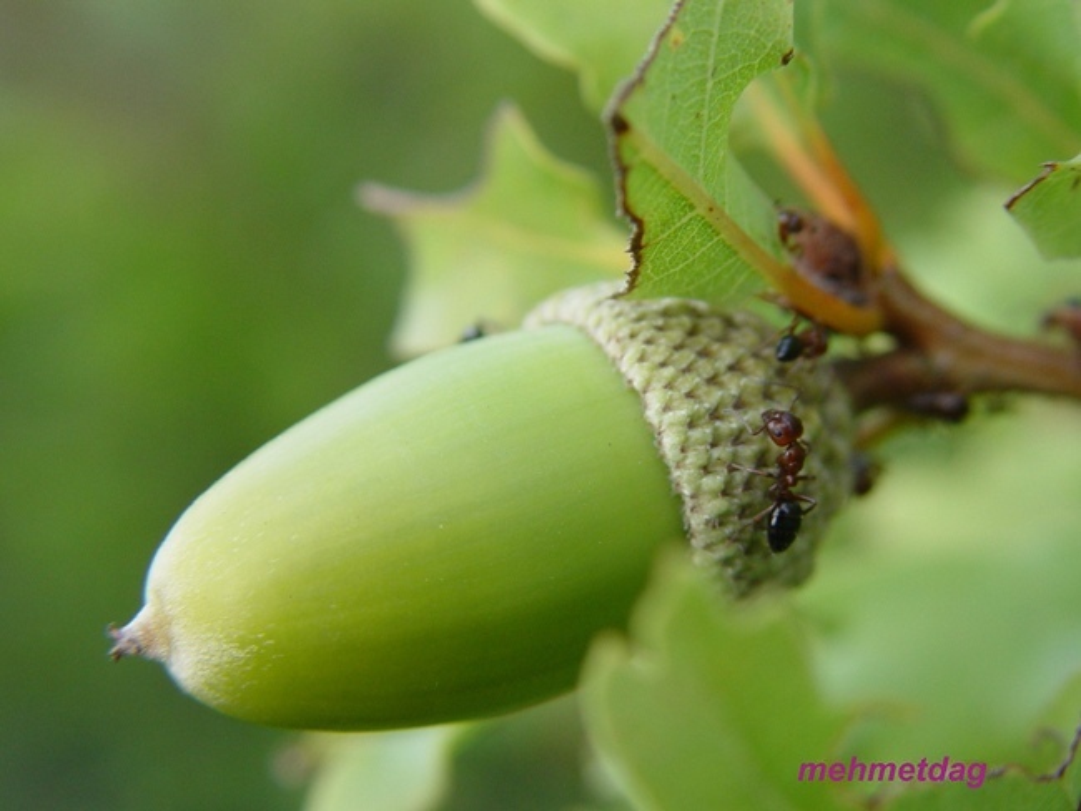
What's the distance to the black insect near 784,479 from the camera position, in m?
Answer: 0.063 m
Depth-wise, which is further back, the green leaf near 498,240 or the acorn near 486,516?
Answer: the green leaf
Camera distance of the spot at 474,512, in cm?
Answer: 5.9 cm
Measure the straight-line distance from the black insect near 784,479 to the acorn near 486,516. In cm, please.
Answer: 1.1 cm
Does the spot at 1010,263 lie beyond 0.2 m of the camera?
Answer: no
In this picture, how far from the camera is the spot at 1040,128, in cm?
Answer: 7.1 cm
